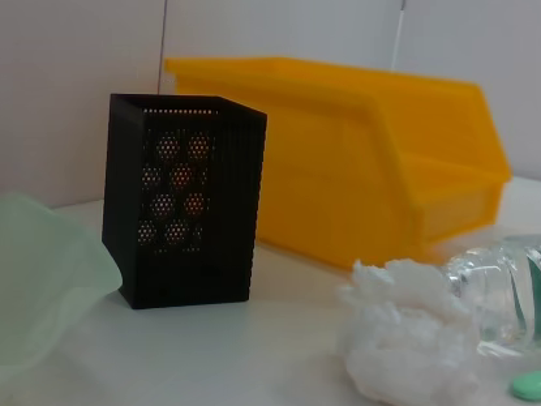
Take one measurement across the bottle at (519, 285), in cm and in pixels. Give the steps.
True size ≈ 6.0 cm
Endpoints: (518, 235), (522, 354)
Apparent size = √((522 − 518)² + (354 − 235)²) = 119 px
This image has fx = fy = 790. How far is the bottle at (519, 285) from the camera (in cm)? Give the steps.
Depth = focal length × true size / apparent size = 790 × 6.0 / 119 = 39.8 cm
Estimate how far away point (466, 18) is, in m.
0.88
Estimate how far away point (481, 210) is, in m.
0.53
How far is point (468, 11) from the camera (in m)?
0.88
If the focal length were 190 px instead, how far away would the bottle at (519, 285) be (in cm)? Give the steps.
Depth = focal length × true size / apparent size = 190 × 6.0 / 119 = 9.6 cm
